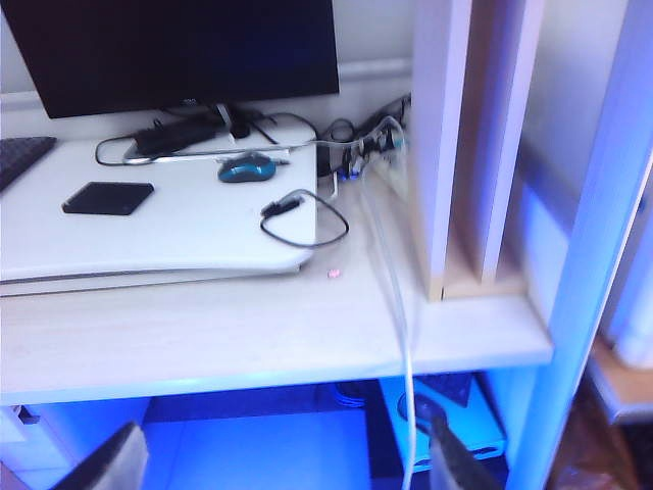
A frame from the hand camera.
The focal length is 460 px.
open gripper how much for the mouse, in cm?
about 4.9 centimetres

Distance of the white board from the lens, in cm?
about 63.5 centimetres

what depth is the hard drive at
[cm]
about 74.6 centimetres

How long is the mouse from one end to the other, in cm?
about 8.9 centimetres

